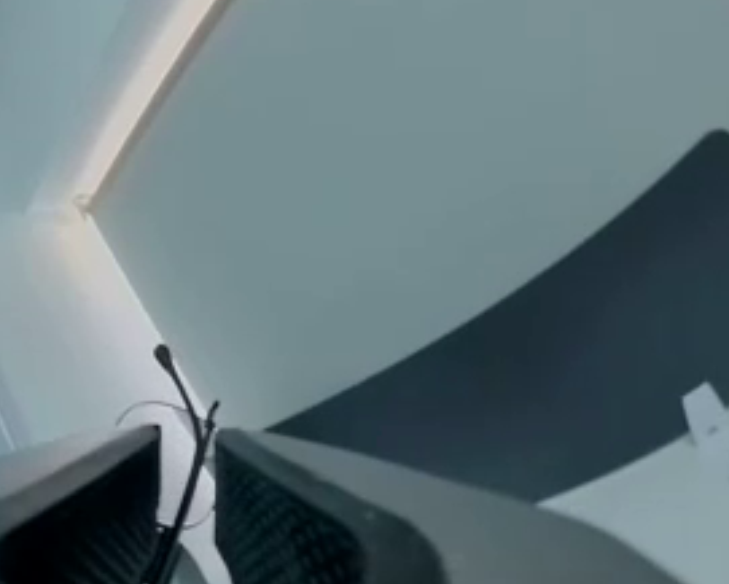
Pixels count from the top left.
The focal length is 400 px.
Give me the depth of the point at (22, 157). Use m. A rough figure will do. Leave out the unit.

0.77

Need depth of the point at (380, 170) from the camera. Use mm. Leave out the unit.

668

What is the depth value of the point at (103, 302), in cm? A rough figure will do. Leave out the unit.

88

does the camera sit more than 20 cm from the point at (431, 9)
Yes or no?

Yes

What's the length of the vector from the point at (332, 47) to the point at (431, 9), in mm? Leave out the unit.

175

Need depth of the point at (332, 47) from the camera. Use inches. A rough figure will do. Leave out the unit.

25

